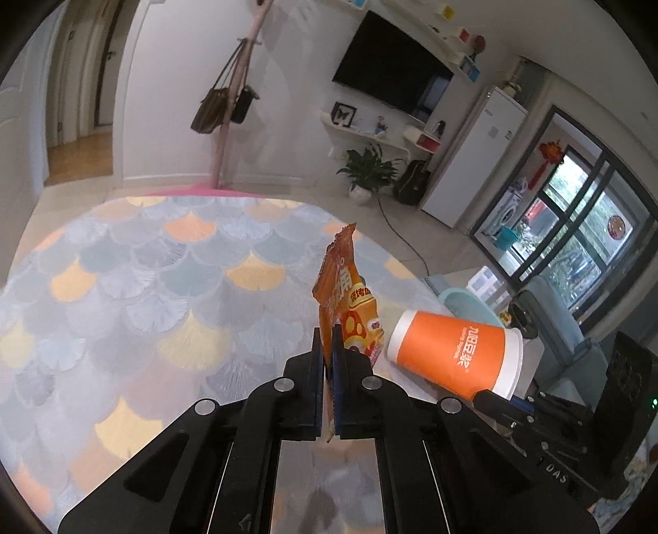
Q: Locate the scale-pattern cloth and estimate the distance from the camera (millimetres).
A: (x=144, y=296), 174 millimetres
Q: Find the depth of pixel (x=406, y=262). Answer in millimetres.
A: 1811 millimetres
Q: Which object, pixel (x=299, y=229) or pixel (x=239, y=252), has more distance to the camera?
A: pixel (x=299, y=229)
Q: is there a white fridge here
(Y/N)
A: Y
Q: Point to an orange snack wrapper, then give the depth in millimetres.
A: (x=343, y=296), 136 millimetres
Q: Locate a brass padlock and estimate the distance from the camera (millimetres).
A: can't see any brass padlock
